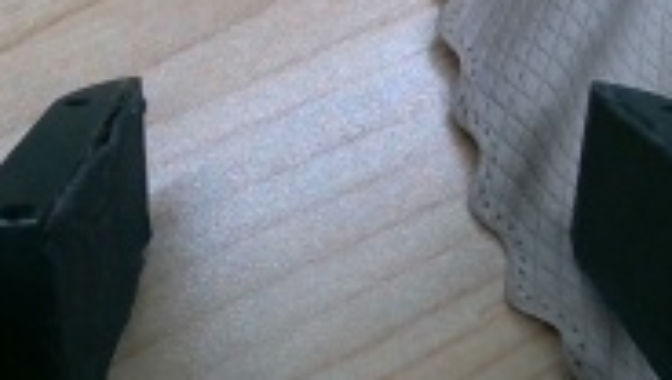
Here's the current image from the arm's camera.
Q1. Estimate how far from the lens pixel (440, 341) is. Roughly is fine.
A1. ~10 cm

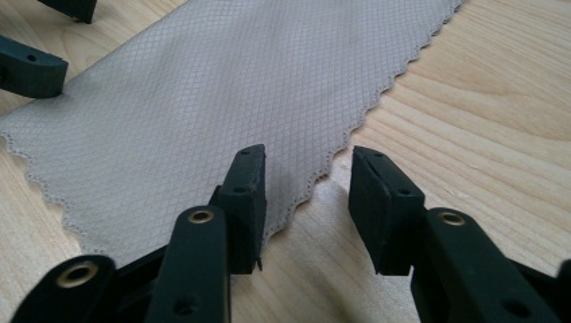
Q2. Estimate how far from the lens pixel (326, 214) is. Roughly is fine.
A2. ~11 cm

